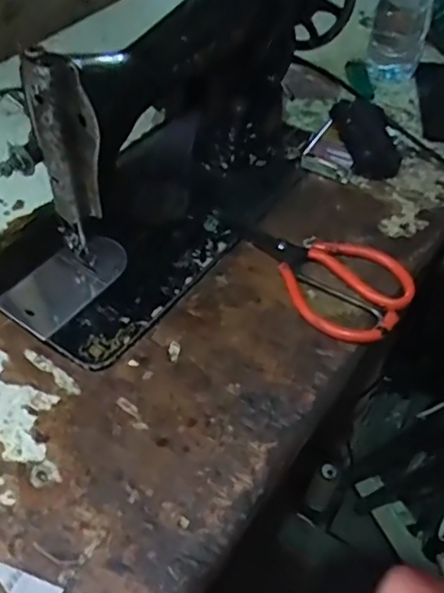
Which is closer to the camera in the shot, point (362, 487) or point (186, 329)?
point (186, 329)

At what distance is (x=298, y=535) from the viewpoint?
110.1cm

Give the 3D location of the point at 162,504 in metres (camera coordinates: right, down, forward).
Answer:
(-0.039, 0.135, 0.390)

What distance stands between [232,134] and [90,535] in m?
0.39

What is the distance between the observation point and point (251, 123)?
0.58 m

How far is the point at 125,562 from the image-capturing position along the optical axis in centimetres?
36.7

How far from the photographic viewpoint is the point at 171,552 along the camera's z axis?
0.37m

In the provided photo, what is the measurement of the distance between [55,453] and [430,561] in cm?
82.8

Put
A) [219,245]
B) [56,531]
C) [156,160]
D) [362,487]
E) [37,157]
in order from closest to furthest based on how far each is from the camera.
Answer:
[56,531] < [37,157] < [219,245] < [156,160] < [362,487]

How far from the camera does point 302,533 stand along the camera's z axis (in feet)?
3.61

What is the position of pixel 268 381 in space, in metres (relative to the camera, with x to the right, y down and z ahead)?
(0.035, 0.064, 0.452)

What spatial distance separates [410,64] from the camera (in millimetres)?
764

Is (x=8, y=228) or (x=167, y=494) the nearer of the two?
(x=167, y=494)

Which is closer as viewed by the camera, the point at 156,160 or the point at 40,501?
the point at 40,501

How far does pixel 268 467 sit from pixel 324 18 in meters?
0.43

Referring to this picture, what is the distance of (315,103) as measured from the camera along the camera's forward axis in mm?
701

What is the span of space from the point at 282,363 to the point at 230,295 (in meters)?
0.08

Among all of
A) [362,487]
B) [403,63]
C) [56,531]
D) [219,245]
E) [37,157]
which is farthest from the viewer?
[362,487]

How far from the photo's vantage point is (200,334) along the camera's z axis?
483 millimetres

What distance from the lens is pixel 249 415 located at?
434mm

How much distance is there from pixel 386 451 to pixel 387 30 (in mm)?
659

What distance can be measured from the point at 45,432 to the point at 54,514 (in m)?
0.06

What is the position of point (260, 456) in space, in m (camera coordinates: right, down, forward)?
(0.027, 0.110, 0.414)
